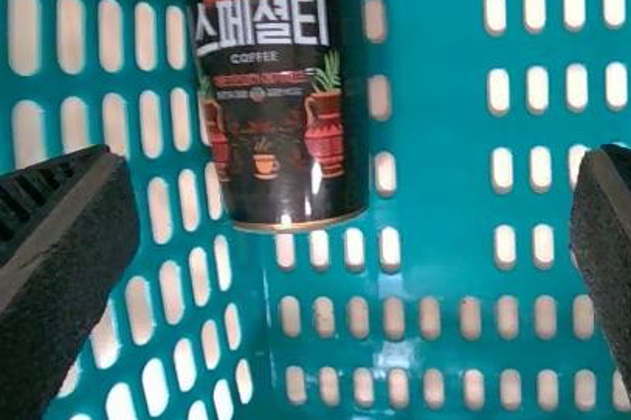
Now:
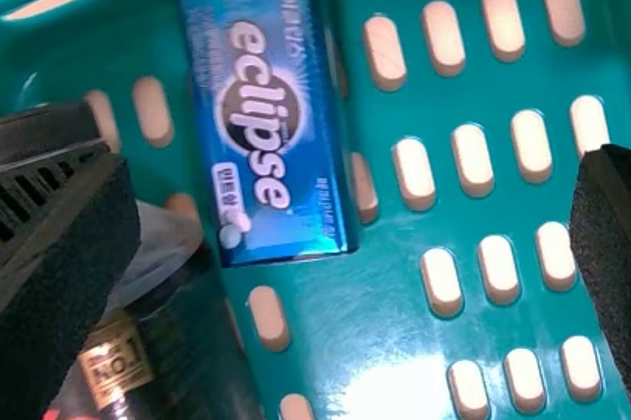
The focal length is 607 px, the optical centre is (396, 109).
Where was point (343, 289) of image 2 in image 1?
[429, 5]
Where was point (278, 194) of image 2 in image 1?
out of view
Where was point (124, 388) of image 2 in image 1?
out of view
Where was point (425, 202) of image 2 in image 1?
out of view
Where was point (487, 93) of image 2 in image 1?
out of view
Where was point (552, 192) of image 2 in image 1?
out of view
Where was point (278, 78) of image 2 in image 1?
out of view
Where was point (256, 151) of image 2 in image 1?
out of view
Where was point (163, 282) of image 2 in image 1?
out of view
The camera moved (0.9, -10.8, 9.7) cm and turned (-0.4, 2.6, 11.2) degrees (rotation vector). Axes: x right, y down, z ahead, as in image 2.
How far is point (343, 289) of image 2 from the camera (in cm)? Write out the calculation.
In image 1: (429, 5)
Lens distortion: small
Corrected for the turn = (429, 5) rotated by (0.4, -2.6, -11.2) degrees = (380, -1)
Parallax in y = -1 − 289 = -290 px
Pixels from centre = -1 − 109 = -110 px
Depth = (focal length × move down − pixels from centre × move ahead) / parallax = (607 × (-10.8) − (-110) × 9.7) / (-290) = (-6555.6 − (-1067)) / (-290) = -5488.6 / (-290) = 18.9 cm
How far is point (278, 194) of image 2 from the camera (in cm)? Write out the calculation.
In image 1: out of view, so can't triangulate
Estimated depth ≈ 16.4 cm
